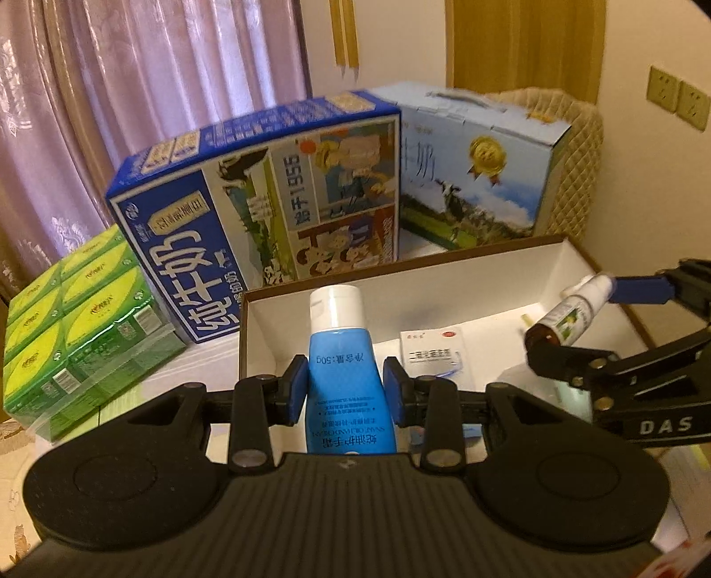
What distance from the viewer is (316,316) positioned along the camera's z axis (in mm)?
157

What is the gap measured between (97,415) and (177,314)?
0.187 m

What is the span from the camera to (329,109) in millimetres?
282

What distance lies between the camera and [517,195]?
327 mm

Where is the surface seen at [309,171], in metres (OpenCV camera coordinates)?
(-0.035, -0.101, 0.288)

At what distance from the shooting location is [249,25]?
857 millimetres

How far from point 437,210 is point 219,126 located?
11.60 inches

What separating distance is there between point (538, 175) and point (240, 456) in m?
0.354

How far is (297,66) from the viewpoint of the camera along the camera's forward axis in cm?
100.0

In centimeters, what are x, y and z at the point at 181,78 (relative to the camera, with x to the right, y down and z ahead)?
(-56.2, -69.4, 86.8)

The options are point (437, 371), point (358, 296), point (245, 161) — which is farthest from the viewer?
point (437, 371)

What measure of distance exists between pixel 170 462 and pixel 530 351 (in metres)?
0.163

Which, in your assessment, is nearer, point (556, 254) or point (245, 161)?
point (245, 161)

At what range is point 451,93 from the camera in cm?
39.0

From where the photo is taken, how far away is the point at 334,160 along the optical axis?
28.9cm

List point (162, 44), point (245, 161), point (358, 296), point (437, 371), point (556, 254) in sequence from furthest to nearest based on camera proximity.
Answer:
point (162, 44), point (556, 254), point (437, 371), point (245, 161), point (358, 296)

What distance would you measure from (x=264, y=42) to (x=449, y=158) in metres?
0.989

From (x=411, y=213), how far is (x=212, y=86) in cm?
93.1

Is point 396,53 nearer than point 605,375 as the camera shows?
No

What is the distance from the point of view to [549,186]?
31.6cm

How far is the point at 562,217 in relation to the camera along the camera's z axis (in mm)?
644

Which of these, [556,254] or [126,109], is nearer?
[556,254]

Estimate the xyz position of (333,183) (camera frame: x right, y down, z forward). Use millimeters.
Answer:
(-13, -94, 307)
